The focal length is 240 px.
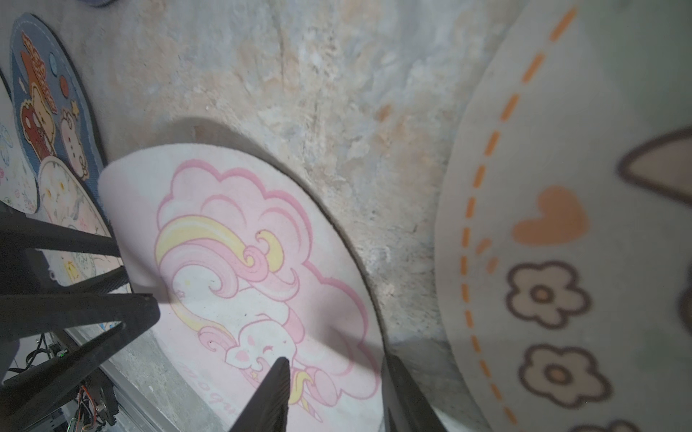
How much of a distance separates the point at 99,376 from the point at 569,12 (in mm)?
498

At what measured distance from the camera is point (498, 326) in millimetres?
72

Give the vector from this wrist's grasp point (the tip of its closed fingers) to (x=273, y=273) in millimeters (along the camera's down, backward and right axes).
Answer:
(-29, -19, -31)

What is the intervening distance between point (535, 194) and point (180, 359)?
238 millimetres

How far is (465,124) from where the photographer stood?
6.5 centimetres

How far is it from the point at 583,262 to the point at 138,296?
19.6 cm

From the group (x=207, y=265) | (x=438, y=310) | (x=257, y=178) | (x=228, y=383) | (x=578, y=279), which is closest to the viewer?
(x=578, y=279)

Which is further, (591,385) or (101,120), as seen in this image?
(101,120)

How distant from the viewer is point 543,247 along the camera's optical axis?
63 millimetres

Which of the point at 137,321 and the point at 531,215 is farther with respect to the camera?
the point at 137,321

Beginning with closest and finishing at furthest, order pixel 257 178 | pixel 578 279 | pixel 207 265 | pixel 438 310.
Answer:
pixel 578 279
pixel 438 310
pixel 257 178
pixel 207 265

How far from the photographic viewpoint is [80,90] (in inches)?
6.69

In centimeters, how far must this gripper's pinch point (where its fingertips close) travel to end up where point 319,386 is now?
3.4

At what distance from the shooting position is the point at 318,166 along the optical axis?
9.1 centimetres

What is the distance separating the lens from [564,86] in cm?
5.4

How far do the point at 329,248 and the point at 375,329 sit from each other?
3.4 centimetres

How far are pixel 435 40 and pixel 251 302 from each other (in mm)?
128

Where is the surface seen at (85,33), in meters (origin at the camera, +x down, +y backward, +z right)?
(-0.111, -0.150, -0.155)

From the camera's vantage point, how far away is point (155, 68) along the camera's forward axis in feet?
0.409

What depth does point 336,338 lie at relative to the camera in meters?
0.105

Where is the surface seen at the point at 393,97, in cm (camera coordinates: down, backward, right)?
(-3.6, -7.2, 1.7)

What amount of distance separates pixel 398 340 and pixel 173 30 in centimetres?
16.0

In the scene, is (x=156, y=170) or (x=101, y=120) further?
(x=101, y=120)

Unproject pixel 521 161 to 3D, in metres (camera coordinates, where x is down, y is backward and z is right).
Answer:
(-0.015, -0.061, 0.047)

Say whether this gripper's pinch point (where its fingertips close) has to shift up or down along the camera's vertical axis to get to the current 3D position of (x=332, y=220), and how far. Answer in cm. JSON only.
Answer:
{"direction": "up", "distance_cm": 5.2}

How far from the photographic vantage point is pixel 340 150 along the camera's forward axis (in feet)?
0.279

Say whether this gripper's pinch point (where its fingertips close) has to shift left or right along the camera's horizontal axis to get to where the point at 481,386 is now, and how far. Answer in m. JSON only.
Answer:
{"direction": "right", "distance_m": 0.047}
